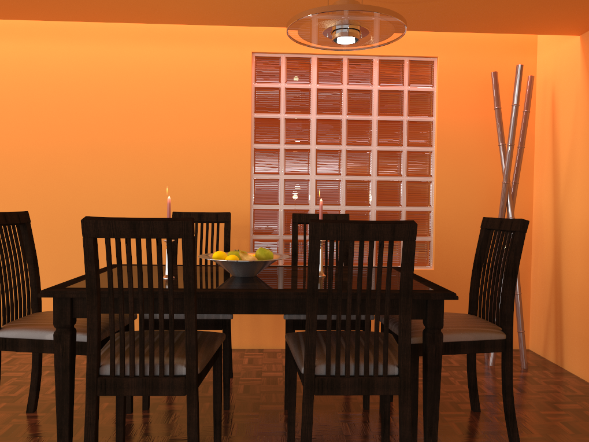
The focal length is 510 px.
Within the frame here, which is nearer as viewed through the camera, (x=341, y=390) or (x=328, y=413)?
(x=341, y=390)

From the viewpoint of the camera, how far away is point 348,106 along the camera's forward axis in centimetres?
299

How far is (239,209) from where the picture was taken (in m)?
2.96

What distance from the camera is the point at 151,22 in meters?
2.48

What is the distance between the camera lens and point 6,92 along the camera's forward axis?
289 cm

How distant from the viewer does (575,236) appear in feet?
8.55

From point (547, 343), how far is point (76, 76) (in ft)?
9.98

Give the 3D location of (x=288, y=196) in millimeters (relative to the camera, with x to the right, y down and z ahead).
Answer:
(-34, -143, 2994)

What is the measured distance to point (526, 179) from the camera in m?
3.03

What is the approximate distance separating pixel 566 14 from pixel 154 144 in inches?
85.7

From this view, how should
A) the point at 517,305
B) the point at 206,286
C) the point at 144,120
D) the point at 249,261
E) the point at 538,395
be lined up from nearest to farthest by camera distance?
the point at 206,286 < the point at 249,261 < the point at 538,395 < the point at 517,305 < the point at 144,120

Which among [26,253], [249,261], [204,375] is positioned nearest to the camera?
[204,375]

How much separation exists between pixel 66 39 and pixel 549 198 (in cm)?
286

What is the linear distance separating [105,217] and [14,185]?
1.96m

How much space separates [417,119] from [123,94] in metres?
1.70

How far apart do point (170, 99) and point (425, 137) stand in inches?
59.0

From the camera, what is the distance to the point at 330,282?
1359 mm

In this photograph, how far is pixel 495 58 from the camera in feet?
9.85

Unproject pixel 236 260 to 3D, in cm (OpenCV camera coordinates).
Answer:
(-20, 13, 173)

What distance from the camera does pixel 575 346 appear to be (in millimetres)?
2592

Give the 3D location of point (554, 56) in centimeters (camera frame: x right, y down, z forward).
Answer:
(143, -90, 282)

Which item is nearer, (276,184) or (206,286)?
(206,286)

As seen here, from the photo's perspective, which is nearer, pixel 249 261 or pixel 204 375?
pixel 204 375
